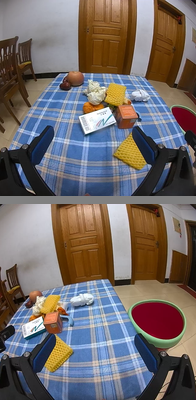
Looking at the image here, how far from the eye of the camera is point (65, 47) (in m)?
1.38

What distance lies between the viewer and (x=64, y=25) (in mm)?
1128

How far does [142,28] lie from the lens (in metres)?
1.14

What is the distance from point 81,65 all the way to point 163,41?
1880 mm

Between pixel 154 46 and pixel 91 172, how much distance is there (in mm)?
1950

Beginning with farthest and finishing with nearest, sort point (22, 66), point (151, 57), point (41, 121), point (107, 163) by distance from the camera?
point (151, 57), point (22, 66), point (41, 121), point (107, 163)

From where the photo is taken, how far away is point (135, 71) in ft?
5.39

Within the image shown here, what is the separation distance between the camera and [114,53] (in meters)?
1.65

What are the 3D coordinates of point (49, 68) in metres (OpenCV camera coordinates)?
(-0.944, -0.583, 1.603)

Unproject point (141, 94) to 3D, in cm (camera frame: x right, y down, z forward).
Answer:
(16.1, -1.5, 31.9)

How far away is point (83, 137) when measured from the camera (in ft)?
0.69

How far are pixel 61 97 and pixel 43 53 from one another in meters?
1.62

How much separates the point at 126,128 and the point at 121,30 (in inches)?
70.66

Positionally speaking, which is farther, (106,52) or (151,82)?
(151,82)

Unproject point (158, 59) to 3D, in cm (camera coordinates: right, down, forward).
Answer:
(138.7, -86.8, 163.3)

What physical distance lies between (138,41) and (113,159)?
5.674 feet

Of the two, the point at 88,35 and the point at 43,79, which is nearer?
the point at 88,35

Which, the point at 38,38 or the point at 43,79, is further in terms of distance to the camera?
the point at 43,79

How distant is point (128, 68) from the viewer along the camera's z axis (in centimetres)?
161.9

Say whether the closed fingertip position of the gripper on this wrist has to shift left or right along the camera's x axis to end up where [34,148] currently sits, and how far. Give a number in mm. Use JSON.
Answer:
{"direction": "left", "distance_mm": 47}

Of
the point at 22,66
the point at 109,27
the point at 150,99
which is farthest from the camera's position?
the point at 109,27

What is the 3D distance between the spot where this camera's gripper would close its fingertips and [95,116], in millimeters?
100

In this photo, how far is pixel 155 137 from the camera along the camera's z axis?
0.677 ft

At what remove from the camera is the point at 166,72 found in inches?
71.11

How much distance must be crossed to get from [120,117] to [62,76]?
1.331ft

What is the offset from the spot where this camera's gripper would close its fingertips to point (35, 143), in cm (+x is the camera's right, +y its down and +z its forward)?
(-4.9, 0.4, -6.8)

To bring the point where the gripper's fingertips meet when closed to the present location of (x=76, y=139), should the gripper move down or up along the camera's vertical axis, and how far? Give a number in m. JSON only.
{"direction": "down", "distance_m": 0.062}
